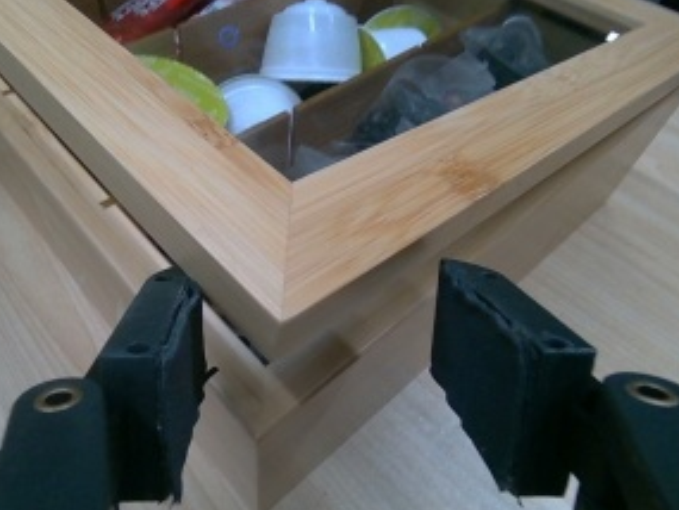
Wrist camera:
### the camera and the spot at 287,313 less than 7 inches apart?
Yes.

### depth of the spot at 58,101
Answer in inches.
Measured from the camera, the spot at 58,101 is 4.3 inches away.

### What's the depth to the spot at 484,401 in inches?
Seen from the camera, the spot at 484,401 lies at a depth of 3.2 inches.

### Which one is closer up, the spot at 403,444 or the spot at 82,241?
Out of the spot at 403,444 and the spot at 82,241, closest to the camera is the spot at 82,241.

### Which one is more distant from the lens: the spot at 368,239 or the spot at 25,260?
Seen from the camera, of the spot at 368,239 and the spot at 25,260 the further one is the spot at 25,260.

